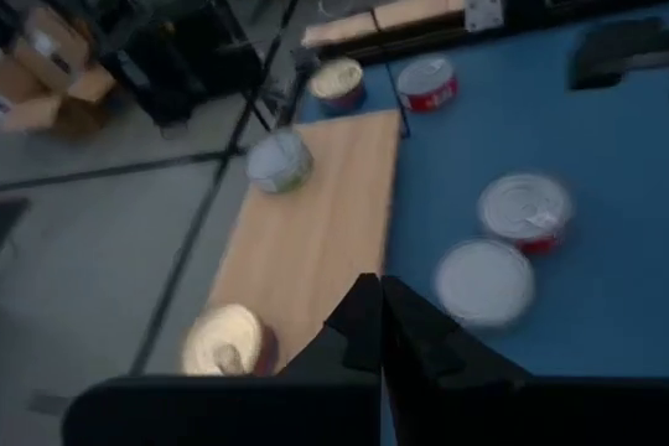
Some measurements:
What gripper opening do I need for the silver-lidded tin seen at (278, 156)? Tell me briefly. 8.0 cm or so.
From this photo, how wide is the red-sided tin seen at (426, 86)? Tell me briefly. Around 7.4 cm, I'd say.
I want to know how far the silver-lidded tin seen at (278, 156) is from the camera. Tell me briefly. I'd estimate 49.3 cm.
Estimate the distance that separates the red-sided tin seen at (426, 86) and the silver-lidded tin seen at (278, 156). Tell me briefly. Roughly 22.1 cm.
